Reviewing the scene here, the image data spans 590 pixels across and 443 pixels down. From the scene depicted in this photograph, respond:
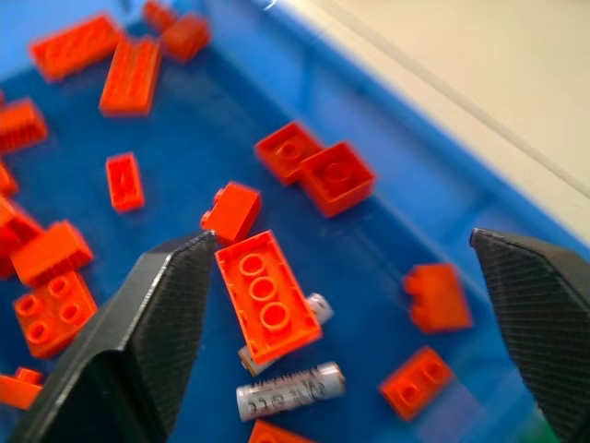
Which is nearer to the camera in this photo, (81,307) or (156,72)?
(81,307)

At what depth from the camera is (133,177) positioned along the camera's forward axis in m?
0.208

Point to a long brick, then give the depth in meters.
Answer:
(263, 293), 0.169 meters

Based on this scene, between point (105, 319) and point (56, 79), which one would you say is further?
point (56, 79)

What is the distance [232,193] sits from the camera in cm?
20.0

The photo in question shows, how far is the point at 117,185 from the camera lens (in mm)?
206

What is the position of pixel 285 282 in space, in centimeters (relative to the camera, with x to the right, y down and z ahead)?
(-0.3, 2.9, 17.2)

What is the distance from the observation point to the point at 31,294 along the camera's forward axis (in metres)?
0.175

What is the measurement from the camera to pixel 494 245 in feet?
0.295

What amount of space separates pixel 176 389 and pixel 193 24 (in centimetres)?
26.2

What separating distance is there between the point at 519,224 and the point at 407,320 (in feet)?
0.277

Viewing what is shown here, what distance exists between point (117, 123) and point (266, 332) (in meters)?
0.169

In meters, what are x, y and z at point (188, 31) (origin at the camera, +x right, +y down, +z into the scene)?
(-0.073, -0.135, 0.256)

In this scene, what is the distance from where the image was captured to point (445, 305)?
17.0cm

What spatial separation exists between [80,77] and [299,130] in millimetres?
162

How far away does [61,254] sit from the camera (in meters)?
0.180

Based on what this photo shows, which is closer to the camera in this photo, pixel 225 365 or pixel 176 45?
pixel 225 365

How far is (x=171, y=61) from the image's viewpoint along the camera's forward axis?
0.259m

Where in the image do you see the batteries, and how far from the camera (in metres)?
(288, 392), 0.155 metres
